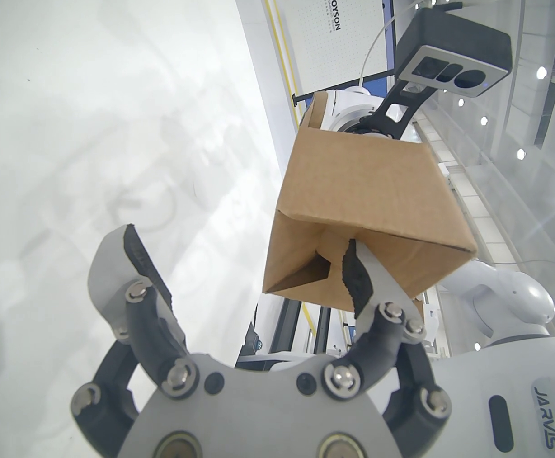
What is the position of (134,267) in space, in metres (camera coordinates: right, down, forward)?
(-0.055, 0.015, 0.079)

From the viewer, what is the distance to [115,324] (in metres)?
0.069

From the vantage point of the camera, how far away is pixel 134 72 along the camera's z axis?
215mm

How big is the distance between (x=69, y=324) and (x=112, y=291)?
0.149 m

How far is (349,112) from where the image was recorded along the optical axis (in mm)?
249

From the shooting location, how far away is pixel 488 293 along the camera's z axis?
44.0 cm

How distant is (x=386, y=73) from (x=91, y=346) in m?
2.936

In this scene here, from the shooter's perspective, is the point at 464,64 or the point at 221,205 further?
the point at 221,205

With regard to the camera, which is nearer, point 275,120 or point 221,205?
point 221,205

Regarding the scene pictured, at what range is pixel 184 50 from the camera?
0.282 metres

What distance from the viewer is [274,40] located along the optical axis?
2.280 metres

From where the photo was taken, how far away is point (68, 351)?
153mm

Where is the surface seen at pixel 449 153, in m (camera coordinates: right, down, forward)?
(4.316, -1.898, 5.497)

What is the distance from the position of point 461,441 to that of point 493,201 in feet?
19.566

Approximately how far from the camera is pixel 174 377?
0.052 meters

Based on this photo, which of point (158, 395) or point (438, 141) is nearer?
point (158, 395)

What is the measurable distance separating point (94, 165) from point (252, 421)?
0.230 meters

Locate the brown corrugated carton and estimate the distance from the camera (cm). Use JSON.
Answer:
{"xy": [370, 202], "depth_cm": 9.4}
